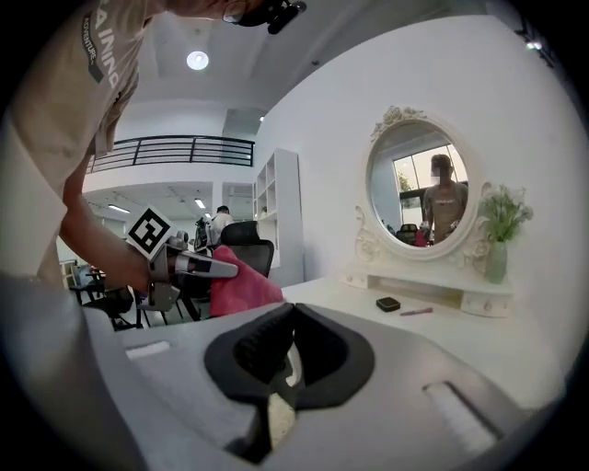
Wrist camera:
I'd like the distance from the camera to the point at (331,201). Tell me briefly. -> Looking through the camera, the point at (331,201) is about 0.97 metres away.
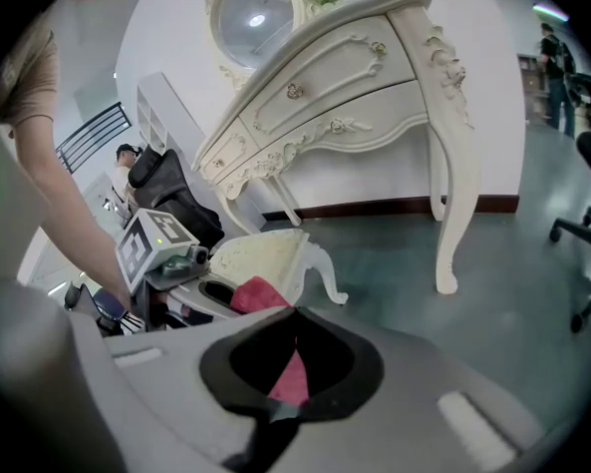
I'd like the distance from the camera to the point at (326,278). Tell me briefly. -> Looking through the camera, the point at (326,278) is about 0.47 metres away.
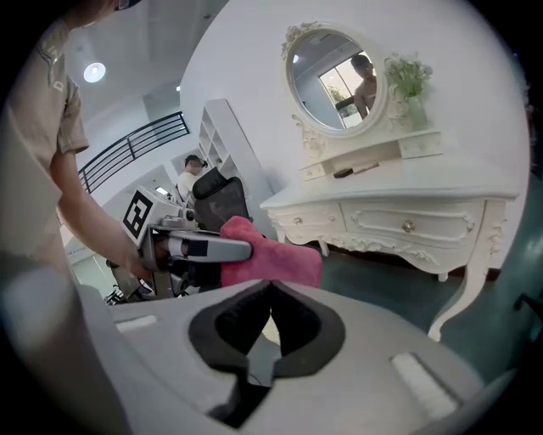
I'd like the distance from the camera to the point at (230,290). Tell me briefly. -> Looking through the camera, the point at (230,290) is about 0.08 metres away.
